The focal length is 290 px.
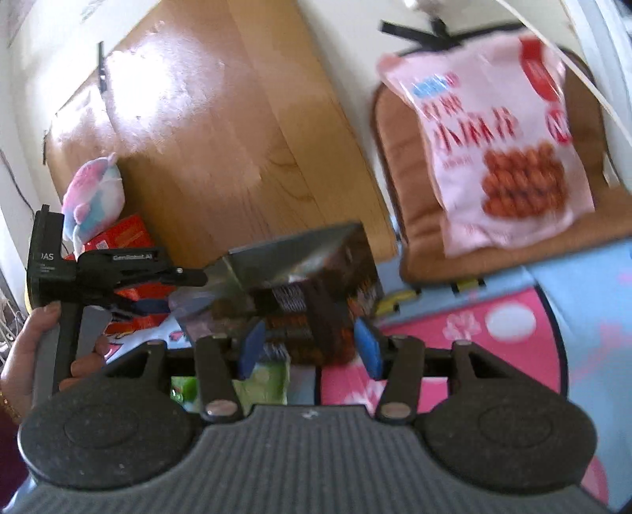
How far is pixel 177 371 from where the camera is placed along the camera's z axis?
0.268ft

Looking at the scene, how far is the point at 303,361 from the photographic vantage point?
23.2 cm

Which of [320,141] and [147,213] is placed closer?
[320,141]

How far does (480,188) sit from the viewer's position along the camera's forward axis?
0.840 ft

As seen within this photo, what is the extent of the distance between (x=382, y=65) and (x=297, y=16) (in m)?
0.153

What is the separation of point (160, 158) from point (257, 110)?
0.687ft

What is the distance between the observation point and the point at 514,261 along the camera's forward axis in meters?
0.229

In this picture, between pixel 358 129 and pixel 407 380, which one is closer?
pixel 407 380

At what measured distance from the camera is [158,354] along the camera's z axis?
0.077m

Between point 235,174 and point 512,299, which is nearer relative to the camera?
point 512,299

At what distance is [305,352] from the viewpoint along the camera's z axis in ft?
0.742

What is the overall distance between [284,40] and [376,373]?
15.73 inches

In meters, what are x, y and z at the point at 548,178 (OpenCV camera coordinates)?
(0.244, -0.076, 0.217)

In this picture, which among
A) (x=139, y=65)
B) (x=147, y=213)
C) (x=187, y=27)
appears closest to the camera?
(x=187, y=27)

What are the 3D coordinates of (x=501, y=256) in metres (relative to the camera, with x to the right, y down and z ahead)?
(0.192, 0.002, 0.249)

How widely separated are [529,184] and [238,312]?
302 millimetres

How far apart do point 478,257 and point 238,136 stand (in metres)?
0.353

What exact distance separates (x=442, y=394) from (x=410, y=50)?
382mm

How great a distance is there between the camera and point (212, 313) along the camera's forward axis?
0.818 feet

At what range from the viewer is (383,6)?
0.917ft

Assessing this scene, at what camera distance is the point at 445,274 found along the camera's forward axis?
0.269m

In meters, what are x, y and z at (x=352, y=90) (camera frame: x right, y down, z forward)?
(0.059, -0.216, 0.345)

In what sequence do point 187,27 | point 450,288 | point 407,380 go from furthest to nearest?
point 187,27
point 450,288
point 407,380
